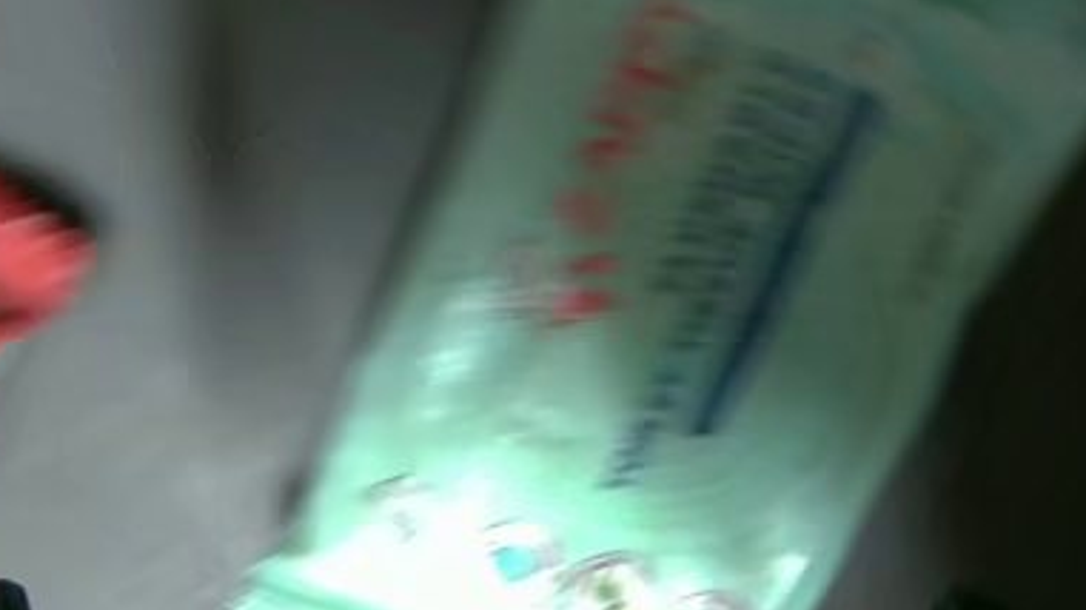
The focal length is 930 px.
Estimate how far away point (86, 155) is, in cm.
14.0
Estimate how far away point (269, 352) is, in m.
0.147
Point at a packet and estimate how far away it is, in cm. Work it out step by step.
Location: (799, 81)
Opposite edges: (435, 209), (921, 415)
Size in the image = √((921 - 435)² + (415 - 209)²) = 528 px
Physical size ≈ 7.4 cm
Depth = focal length × physical size / size in the image = 930 × 7.4 / 528 = 13.0 cm
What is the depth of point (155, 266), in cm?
14.4
